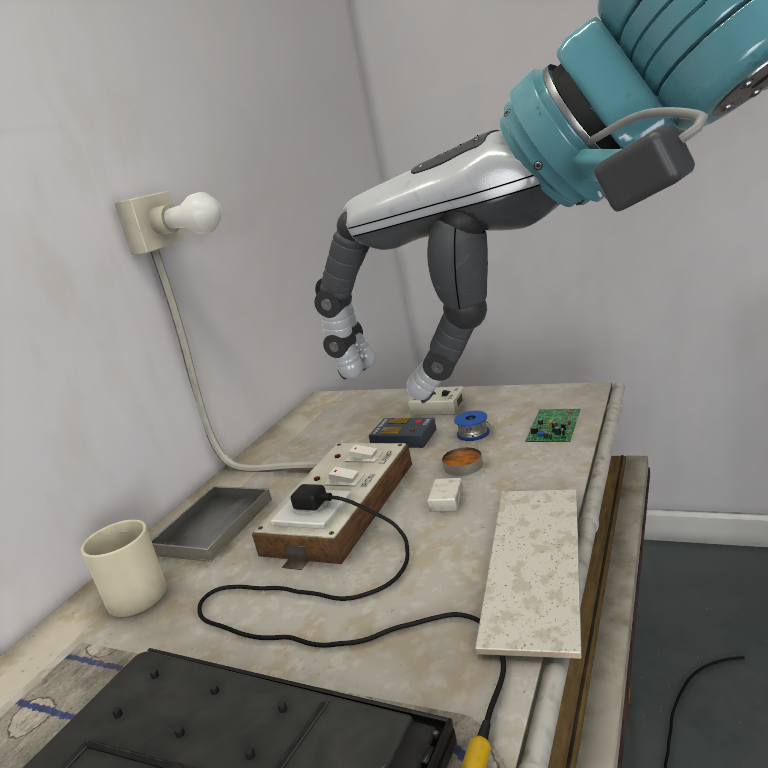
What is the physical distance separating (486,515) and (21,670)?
1.947 ft

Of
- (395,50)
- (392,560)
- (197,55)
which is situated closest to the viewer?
(392,560)

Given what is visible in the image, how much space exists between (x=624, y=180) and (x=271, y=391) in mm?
1176

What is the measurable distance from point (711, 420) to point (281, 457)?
1213mm

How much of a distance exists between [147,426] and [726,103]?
3.108ft

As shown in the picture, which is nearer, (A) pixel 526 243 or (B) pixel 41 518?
(B) pixel 41 518

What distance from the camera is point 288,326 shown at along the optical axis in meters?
1.42

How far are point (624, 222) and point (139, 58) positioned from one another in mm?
1173

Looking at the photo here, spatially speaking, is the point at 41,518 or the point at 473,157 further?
the point at 41,518

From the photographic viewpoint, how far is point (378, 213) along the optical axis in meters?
0.33

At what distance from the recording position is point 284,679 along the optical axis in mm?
643

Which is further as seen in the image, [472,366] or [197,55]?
[472,366]

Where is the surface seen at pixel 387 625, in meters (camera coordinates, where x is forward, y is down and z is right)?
(0.729, 0.264, 0.004)

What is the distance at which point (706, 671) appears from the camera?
150.7cm

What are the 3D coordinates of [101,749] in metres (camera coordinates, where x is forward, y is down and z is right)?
(0.600, 0.329, -0.254)

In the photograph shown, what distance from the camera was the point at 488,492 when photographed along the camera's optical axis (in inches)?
37.19

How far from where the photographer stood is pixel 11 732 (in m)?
0.69

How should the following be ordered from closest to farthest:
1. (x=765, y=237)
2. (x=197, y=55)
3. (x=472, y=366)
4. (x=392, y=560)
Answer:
(x=392, y=560)
(x=197, y=55)
(x=765, y=237)
(x=472, y=366)

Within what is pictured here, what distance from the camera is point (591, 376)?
1.86m

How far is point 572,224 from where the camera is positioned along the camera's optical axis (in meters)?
1.73

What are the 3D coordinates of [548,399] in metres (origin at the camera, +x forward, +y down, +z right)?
(1.200, 0.028, 0.296)

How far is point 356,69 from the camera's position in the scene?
174.5 centimetres

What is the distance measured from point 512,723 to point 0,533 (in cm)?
64.1
